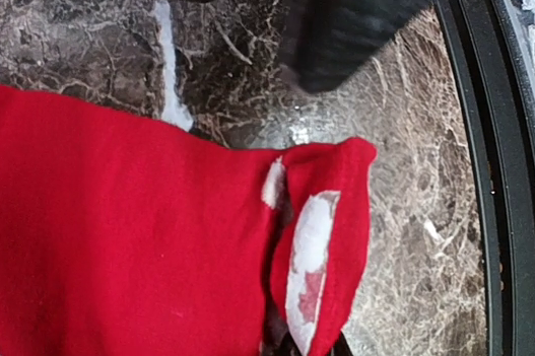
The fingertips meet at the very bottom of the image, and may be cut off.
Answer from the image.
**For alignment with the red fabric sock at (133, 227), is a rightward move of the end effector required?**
no

